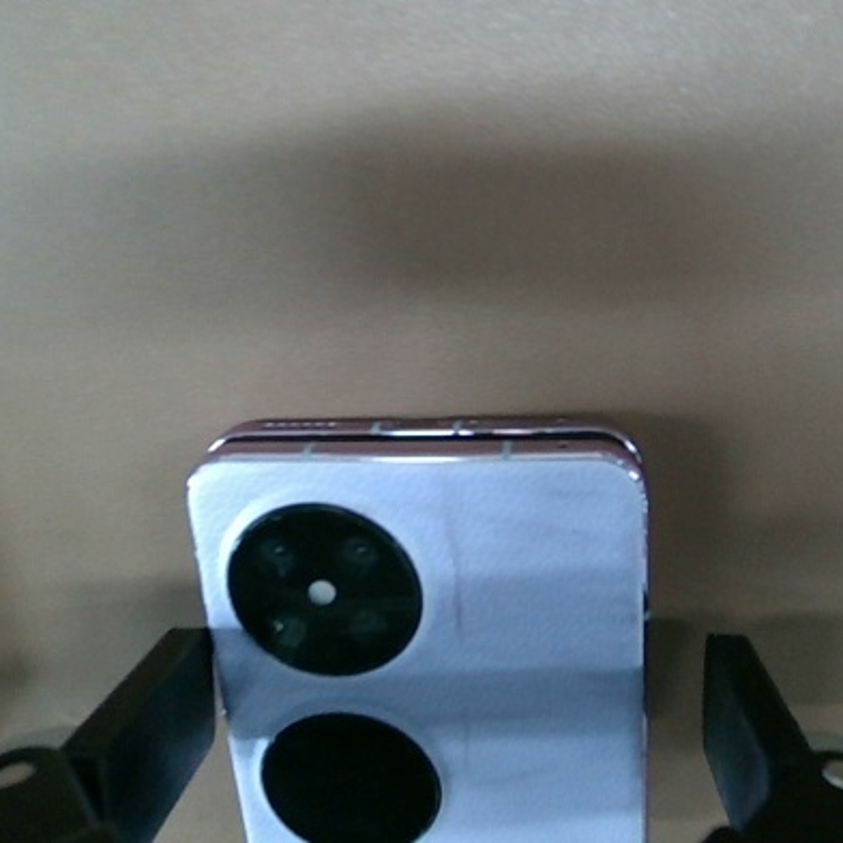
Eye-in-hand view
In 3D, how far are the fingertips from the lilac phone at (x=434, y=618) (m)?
approximately 0.034 metres
